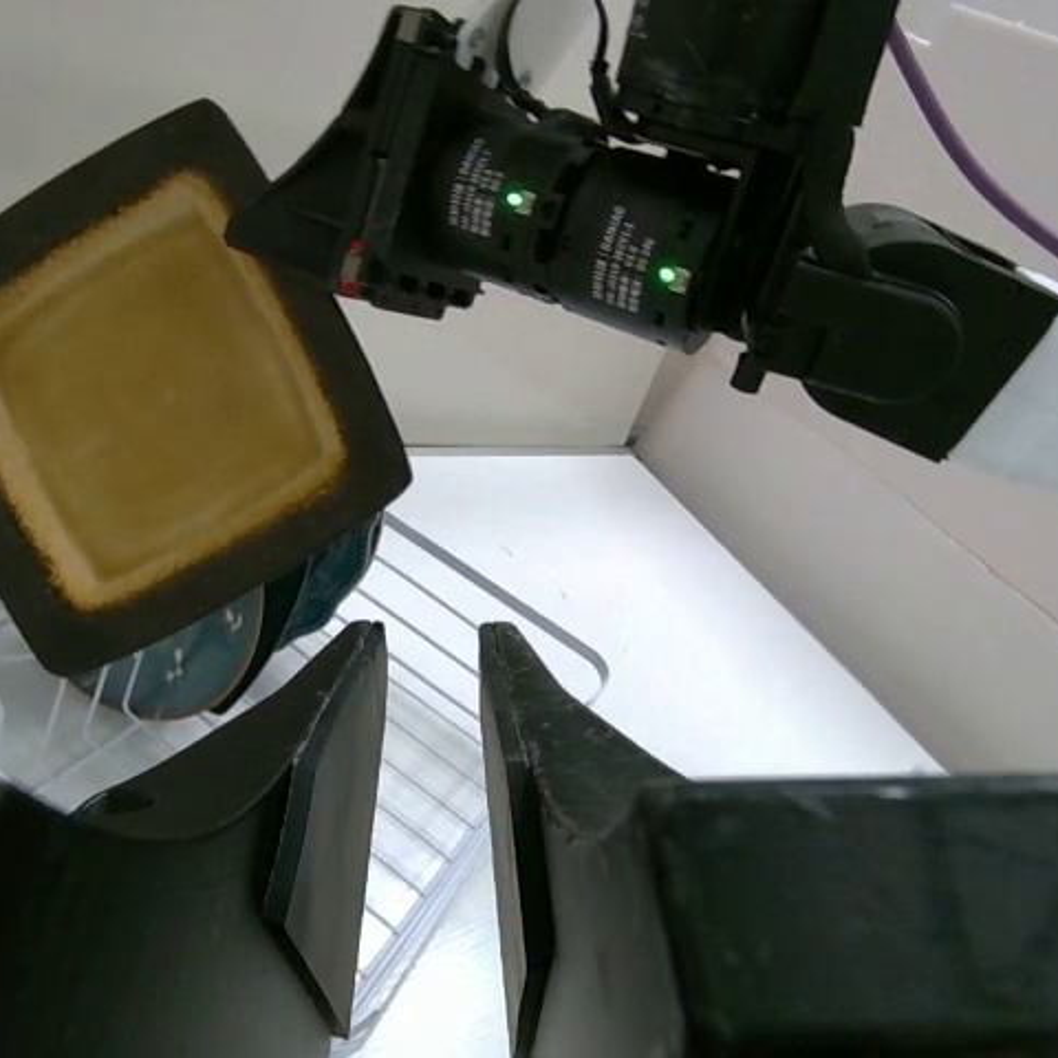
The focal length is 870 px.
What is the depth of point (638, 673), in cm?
73.8
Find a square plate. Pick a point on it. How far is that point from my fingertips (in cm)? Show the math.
Where the fingertips would meet: pixel (428, 635), depth ≈ 14.9 cm
Square plate: pixel (150, 417), depth ≈ 36.6 cm
Forward = object depth - fingertip depth = 36.6 - 14.9 = 21.7 cm
Right of the fingertips ≈ -12.6 cm
Down from the fingertips ≈ -6.9 cm
Distance = sqrt(forward^2 + right^2 + down^2) = sqrt(21.7^2 + (-12.6)^2 + (-6.9)^2) = 26.0 cm
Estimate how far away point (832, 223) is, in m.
0.239
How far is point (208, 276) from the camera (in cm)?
35.7
